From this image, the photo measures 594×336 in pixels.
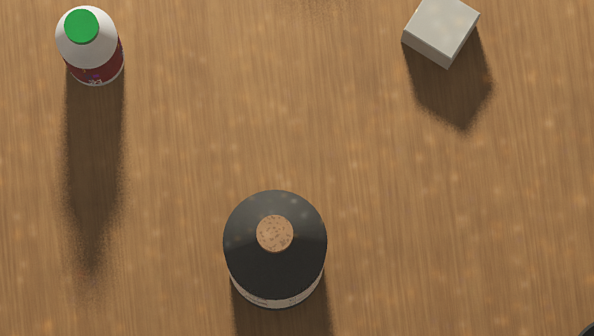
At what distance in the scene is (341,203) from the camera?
7.793ft

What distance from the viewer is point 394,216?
2374mm

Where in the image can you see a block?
[440, 29]

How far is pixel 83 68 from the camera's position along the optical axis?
2.284 meters

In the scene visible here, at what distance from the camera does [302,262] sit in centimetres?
210.9

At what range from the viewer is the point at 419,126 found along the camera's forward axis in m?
2.384

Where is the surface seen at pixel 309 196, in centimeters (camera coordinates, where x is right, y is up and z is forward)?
(1.2, -2.6, 237.6)

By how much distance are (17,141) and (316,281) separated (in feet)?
1.099

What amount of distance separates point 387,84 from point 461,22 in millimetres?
102

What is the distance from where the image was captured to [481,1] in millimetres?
2399

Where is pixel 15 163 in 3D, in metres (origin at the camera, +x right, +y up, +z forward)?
(-0.263, 0.004, 2.378)

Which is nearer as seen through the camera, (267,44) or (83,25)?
(83,25)

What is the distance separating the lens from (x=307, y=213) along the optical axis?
212.4 centimetres

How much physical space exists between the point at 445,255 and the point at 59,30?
0.419 m

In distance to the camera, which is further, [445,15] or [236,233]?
[445,15]

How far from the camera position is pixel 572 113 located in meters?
2.387

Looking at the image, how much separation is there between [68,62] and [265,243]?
0.323 metres
